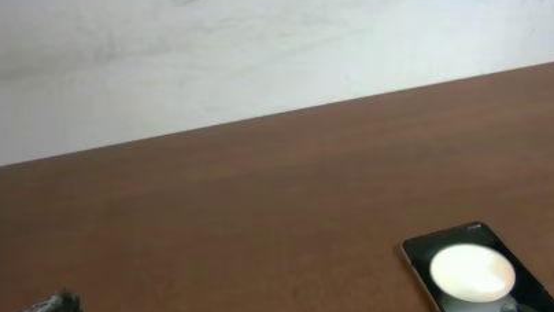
Query: Tell me the distance from the viewpoint to point 550,252. Answer in inches. Digits only.
Result: 12.5
Query: How far from the camera would you say point 47,139 is, in inches? Digits only.
Result: 24.4
Query: Pick the nearer of point 196,58 and point 73,224.
Result: point 73,224
Query: From where this photo was taken, how far away is point 176,101, in inches? Digits only.
Result: 23.9
Query: Which of these two is further from the camera: point 104,139, point 180,279?
Result: point 104,139
